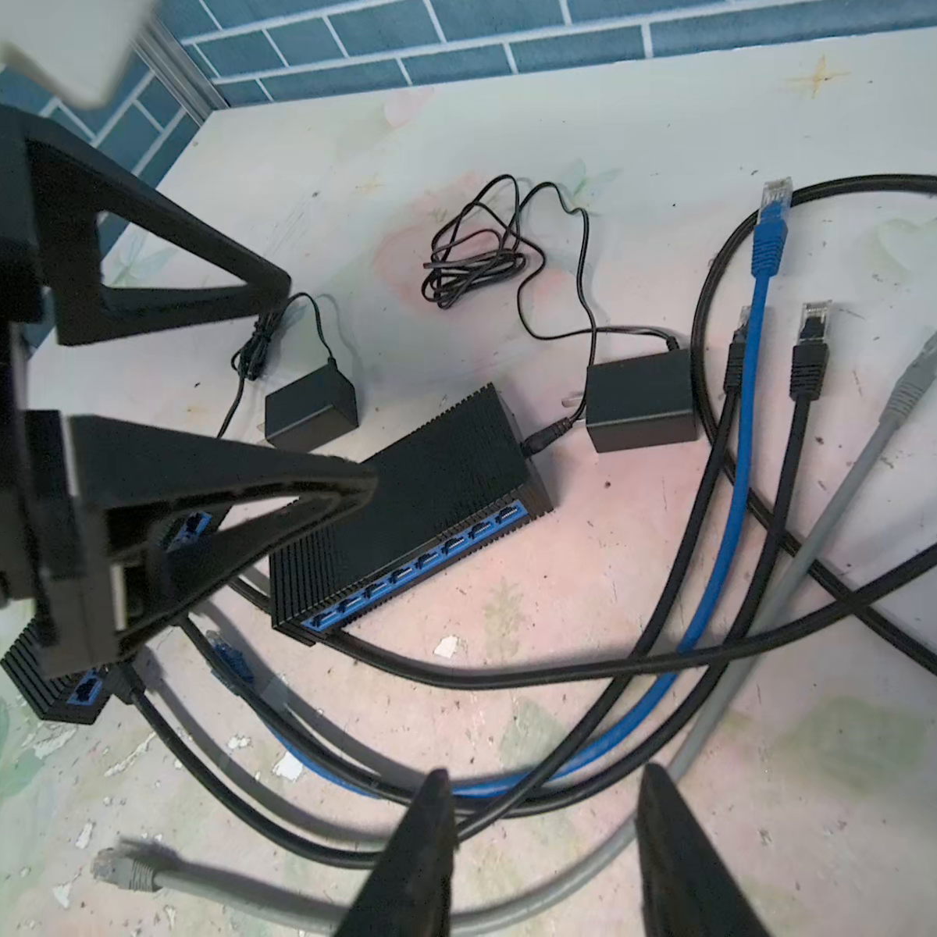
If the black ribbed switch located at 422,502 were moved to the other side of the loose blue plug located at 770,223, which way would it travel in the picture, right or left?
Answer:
right
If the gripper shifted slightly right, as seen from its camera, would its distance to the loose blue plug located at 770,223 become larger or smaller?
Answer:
smaller
